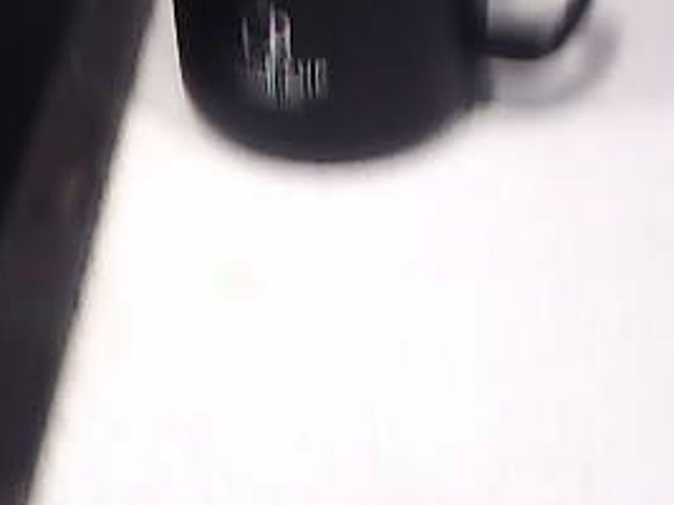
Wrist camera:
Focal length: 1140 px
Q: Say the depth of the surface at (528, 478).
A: 23.3 cm.
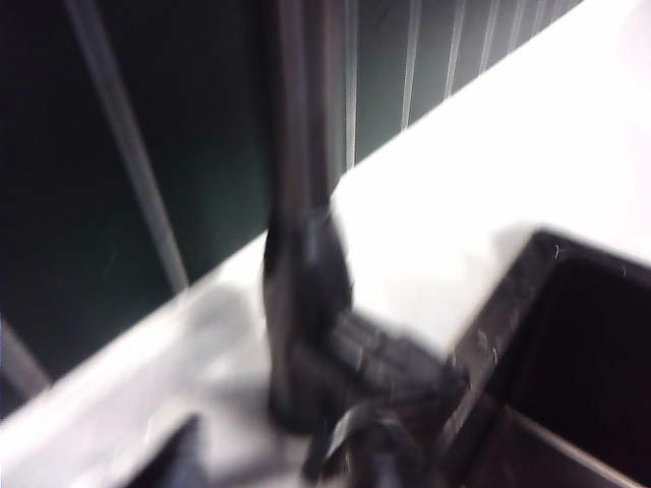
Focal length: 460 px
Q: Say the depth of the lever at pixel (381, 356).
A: 17.2 cm.
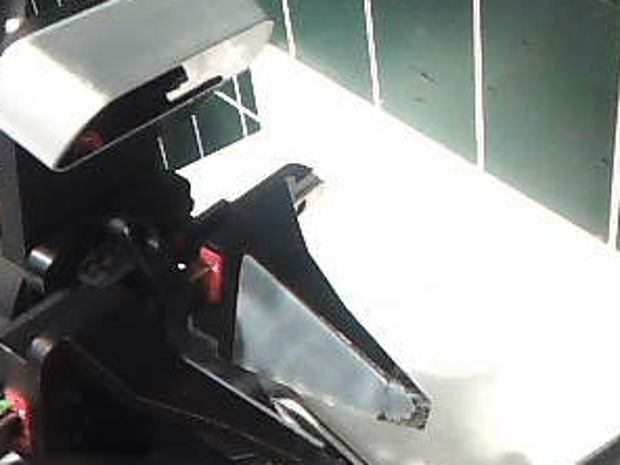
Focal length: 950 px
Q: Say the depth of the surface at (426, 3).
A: 42.9 cm.
